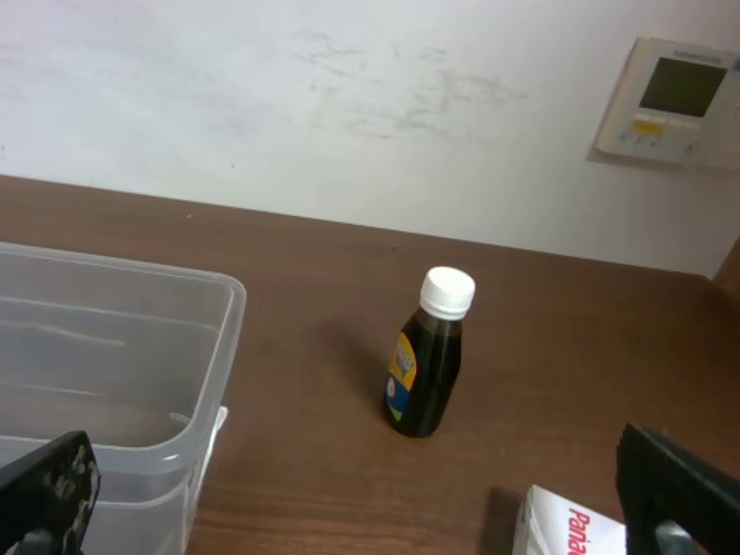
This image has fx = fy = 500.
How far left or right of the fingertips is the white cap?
Right by 6.5 cm.
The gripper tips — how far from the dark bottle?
22.6 cm.
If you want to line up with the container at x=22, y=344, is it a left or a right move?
Left.
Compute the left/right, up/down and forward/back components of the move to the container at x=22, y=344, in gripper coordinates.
Left by 18.9 cm, down by 8.9 cm and forward by 17.9 cm.
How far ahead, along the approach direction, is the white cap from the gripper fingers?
19.4 cm.
